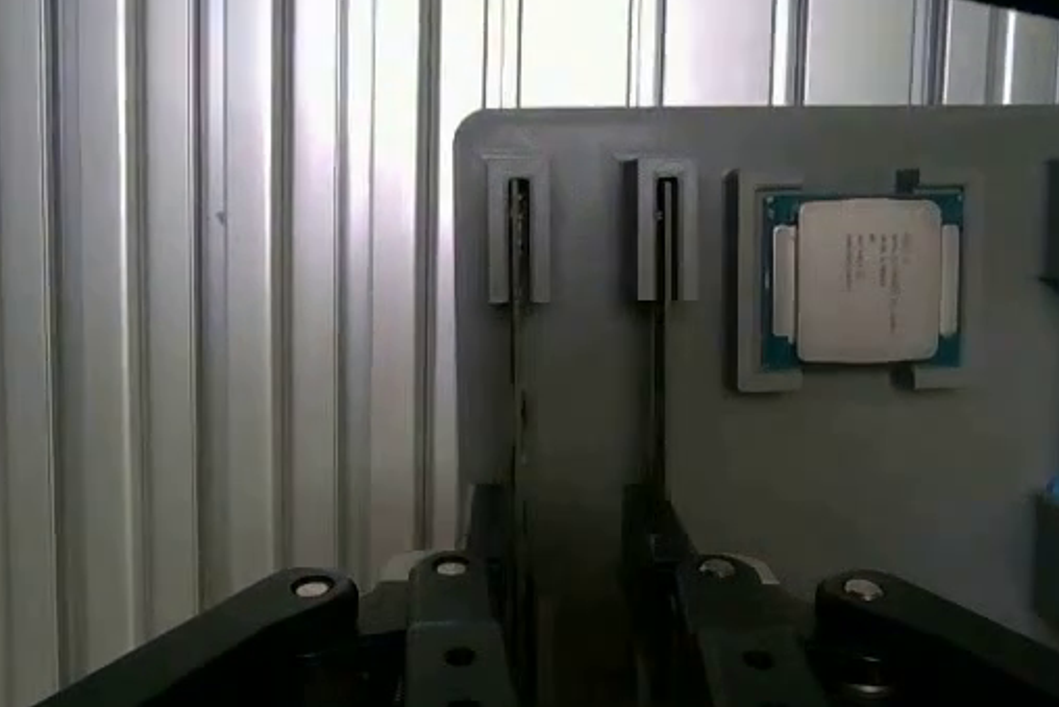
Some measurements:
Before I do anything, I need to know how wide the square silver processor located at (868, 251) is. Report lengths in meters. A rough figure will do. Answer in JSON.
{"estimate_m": 0.04}
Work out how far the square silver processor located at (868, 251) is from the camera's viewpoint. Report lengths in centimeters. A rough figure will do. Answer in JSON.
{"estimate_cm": 21}
